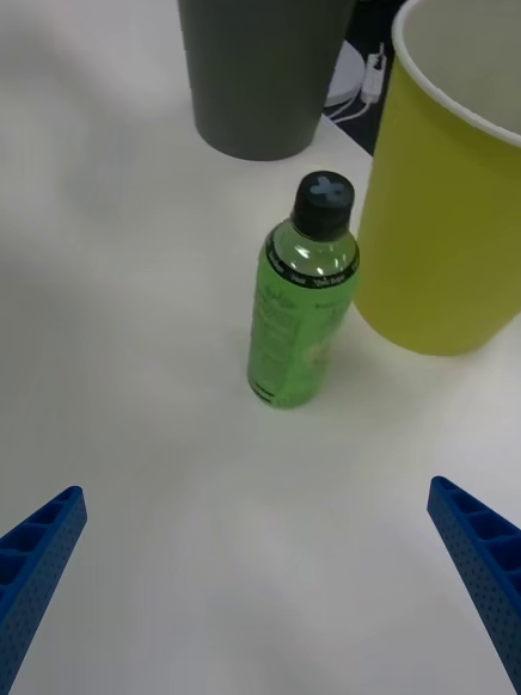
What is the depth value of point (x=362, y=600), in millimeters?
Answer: 324mm.
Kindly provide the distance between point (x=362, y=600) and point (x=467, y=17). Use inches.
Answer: 16.7in.
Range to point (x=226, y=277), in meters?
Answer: 0.471m.
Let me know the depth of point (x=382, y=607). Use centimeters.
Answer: 32.2cm.
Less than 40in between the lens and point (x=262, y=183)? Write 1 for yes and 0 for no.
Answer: 1
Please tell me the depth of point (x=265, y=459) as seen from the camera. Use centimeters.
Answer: 37.4cm.
